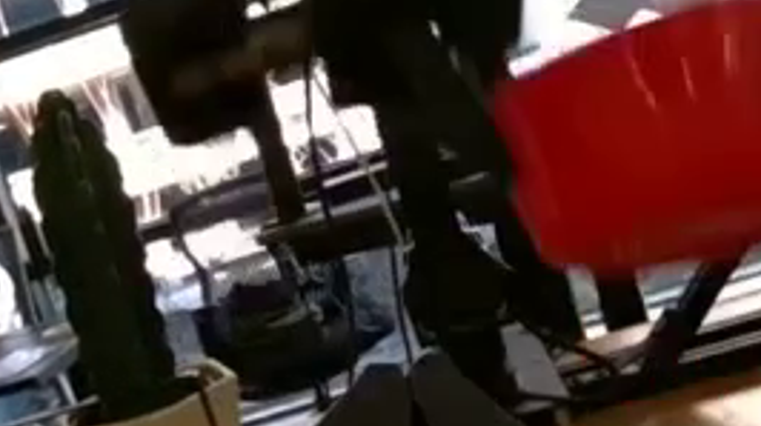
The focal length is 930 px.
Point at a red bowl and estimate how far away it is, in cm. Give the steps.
Position in the image: (696, 138)
Edge pixels: (675, 14), (735, 256)
Size in pixels = sqrt((735 - 675)^2 + (256 - 14)^2) = 249 px
Actual size ≈ 6.9 cm
Distance from the camera = focal length * actual size / size in pixels = 930 * 6.9 / 249 = 25.8 cm
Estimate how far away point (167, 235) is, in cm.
327.6
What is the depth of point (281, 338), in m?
2.58
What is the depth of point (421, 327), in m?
0.76
